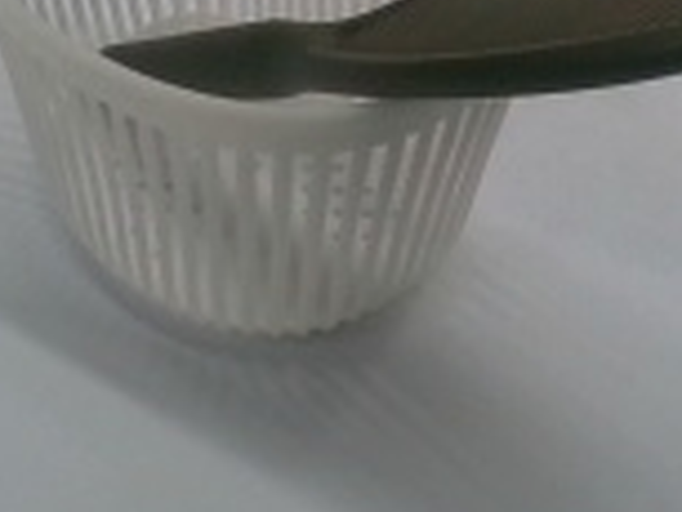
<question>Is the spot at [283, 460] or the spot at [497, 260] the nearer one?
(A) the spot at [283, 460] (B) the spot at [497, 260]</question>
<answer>A</answer>
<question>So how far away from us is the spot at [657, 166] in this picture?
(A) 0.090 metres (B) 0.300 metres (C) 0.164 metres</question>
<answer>B</answer>
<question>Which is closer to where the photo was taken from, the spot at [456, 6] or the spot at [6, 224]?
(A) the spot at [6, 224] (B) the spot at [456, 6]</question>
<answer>B</answer>
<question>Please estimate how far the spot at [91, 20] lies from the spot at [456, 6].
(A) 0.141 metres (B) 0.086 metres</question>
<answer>A</answer>
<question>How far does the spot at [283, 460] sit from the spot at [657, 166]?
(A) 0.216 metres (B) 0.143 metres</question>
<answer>B</answer>
